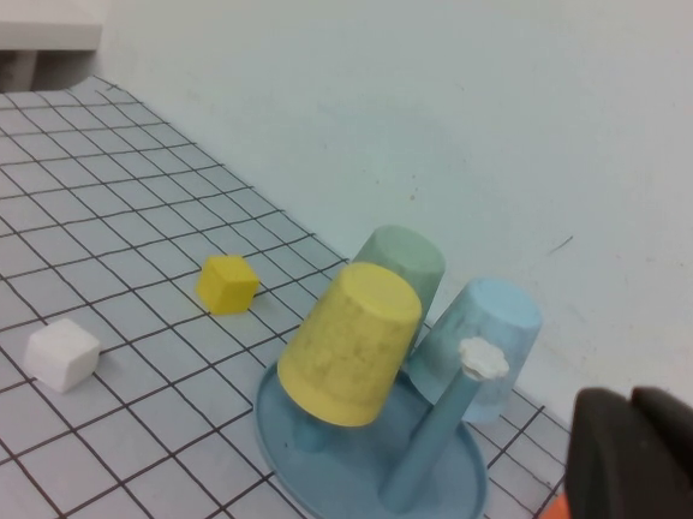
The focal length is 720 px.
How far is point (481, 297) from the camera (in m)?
0.418
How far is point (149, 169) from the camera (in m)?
0.659
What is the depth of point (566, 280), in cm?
56.8
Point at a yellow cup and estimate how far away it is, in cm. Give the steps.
Position in the image: (341, 362)
Edge pixels: (304, 321), (399, 366)
Size in the image = √((399 - 304)² + (366 - 321)²) = 105 px
Physical size ≈ 5.7 cm
Depth = focal length · physical size / size in the image = 720 · 5.7 / 105 = 39.1 cm
